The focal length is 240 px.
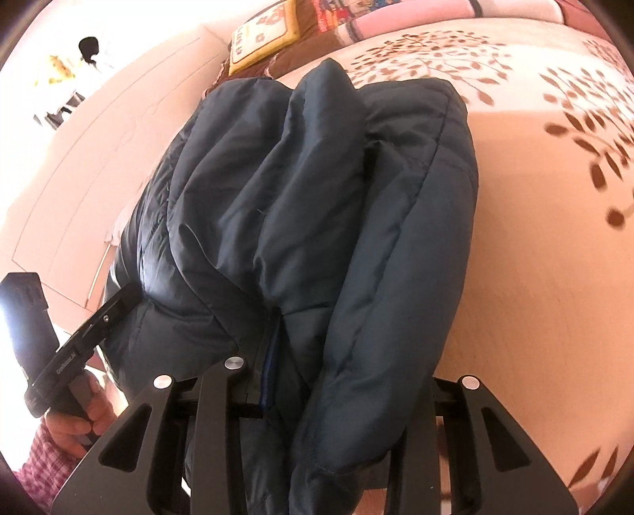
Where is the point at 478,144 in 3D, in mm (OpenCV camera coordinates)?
(147, -103, 164)

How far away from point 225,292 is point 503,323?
0.151m

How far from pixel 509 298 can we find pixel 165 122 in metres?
1.288

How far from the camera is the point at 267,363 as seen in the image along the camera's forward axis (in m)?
0.076

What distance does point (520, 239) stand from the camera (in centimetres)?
11.7

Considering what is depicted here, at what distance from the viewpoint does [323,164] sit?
0.286ft

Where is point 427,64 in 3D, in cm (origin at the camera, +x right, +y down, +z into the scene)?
(18.0, -30.9, 26.4)

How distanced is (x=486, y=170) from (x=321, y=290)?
172 mm

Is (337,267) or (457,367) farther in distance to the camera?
(457,367)

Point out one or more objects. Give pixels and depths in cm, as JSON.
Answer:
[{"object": "jacket", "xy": [300, 206], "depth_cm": 8.6}]

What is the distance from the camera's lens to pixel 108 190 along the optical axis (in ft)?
2.285

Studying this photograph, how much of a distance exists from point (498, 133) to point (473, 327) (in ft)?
0.585

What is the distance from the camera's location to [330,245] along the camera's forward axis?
0.087 meters

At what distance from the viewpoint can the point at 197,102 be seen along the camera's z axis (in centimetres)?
95.3

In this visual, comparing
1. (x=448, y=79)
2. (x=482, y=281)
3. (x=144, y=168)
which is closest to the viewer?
(x=482, y=281)

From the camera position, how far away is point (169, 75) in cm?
82.2

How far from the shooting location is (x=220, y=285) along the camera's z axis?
0.106m

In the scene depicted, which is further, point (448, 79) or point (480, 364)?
point (448, 79)
